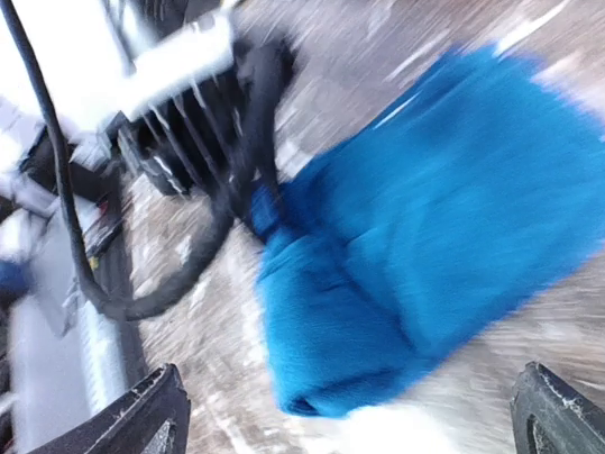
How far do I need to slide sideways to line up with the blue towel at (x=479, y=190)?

Right by 6.2 centimeters

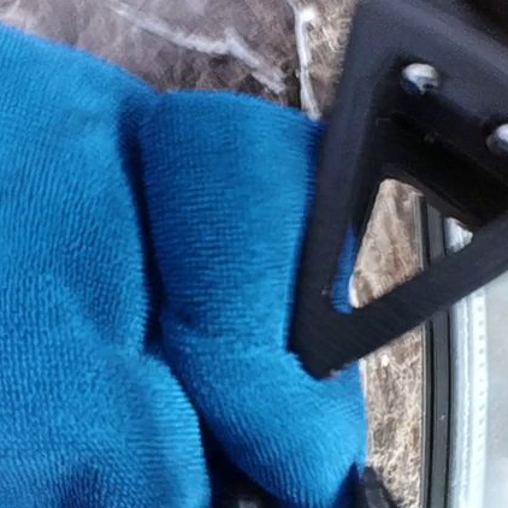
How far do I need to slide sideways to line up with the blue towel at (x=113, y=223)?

Left by 3.9 centimeters

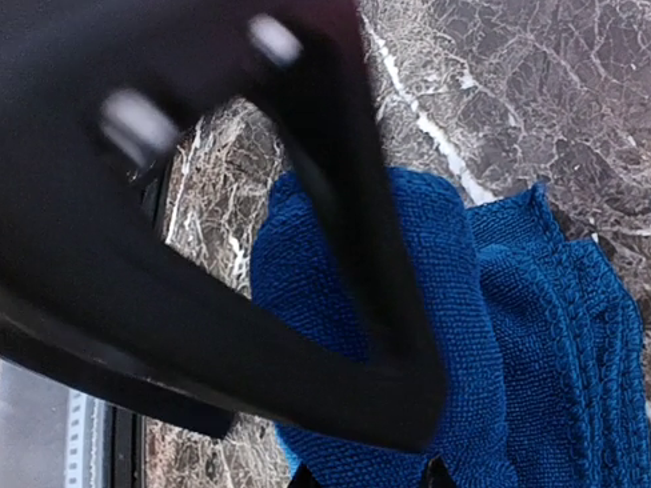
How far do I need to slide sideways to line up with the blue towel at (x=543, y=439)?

Right by 4.3 centimeters

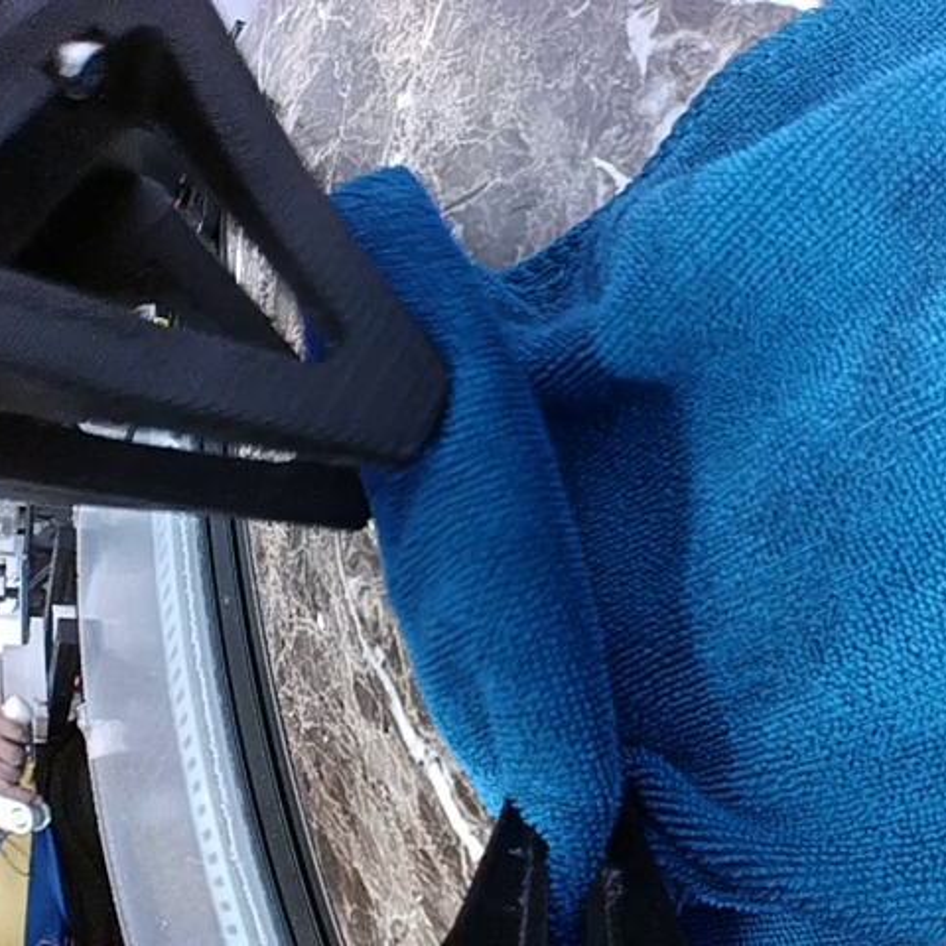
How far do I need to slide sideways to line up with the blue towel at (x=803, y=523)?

Right by 2.7 centimeters

